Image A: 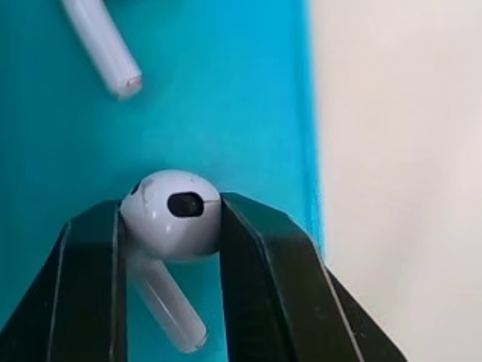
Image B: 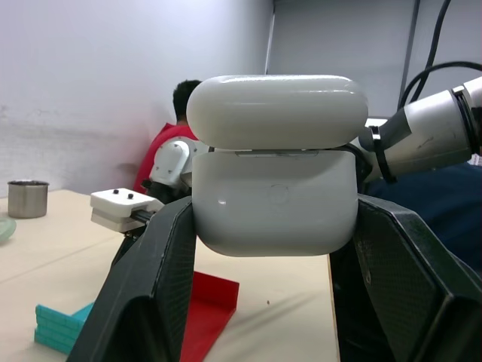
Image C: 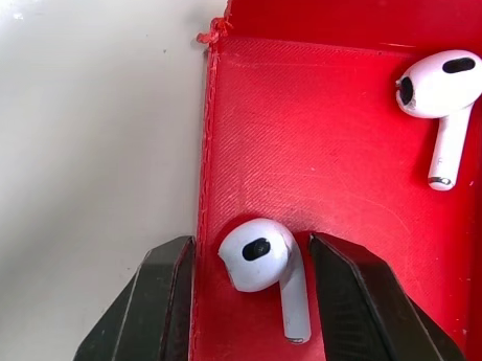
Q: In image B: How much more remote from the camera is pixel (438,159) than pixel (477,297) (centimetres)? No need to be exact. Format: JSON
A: {"value_cm": 22}
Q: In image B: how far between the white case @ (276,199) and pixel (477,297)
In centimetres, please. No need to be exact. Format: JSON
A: {"value_cm": 5}
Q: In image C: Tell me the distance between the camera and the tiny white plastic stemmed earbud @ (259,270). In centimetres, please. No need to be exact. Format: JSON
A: {"value_cm": 9}
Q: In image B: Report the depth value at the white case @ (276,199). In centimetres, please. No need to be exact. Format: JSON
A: {"value_cm": 9}
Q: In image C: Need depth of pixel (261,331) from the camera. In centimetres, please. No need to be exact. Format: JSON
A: {"value_cm": 10}
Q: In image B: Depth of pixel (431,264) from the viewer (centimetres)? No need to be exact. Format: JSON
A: {"value_cm": 6}
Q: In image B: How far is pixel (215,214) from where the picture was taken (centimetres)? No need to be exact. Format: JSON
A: {"value_cm": 9}
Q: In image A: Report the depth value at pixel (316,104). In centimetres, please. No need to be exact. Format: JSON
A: {"value_cm": 13}
